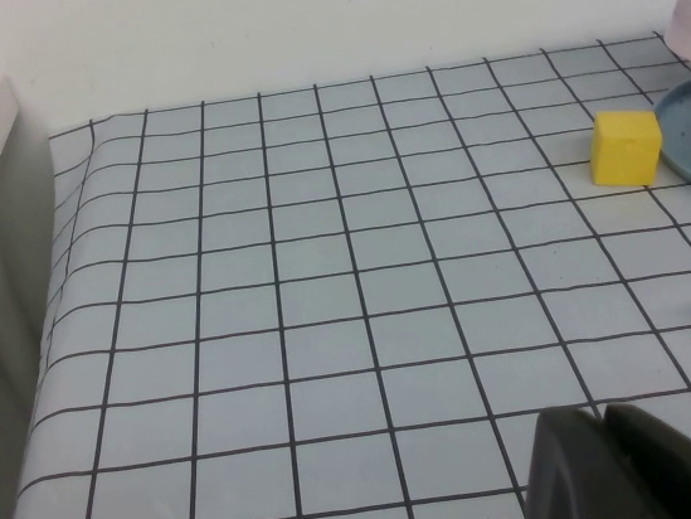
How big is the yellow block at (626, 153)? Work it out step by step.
True span ≈ 4.8 cm
Opposite edges: (626, 112), (626, 184)
Span in the image = 184 - 112 = 72 px
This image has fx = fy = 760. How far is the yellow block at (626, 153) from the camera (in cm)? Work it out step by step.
Distance from the camera = focal length × true span / span in the image = 760 × 4.8 / 72 = 50.7 cm
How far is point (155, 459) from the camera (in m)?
0.388
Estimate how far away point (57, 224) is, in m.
0.593
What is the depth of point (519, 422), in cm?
38.3
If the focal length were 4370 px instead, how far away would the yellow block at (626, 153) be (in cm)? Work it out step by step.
Distance from the camera = focal length × true span / span in the image = 4370 × 4.8 / 72 = 291.3 cm
